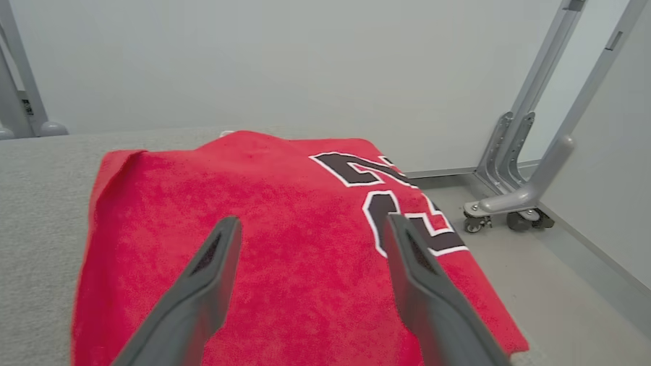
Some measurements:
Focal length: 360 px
Question: Which object lies further away from the lens, the spot at pixel (142, 121) or the spot at pixel (13, 20)?
Answer: the spot at pixel (142, 121)

Question: how far the spot at pixel (181, 49) from the spot at pixel (588, 92)
A rough figure will do.
Answer: 79 centimeters

Question: Which of these two is further from the camera: the spot at pixel (37, 203), the spot at pixel (181, 49)?
Answer: the spot at pixel (181, 49)

Question: Depth to the spot at pixel (588, 92), please. A rough figure will do.
Answer: 73 centimeters

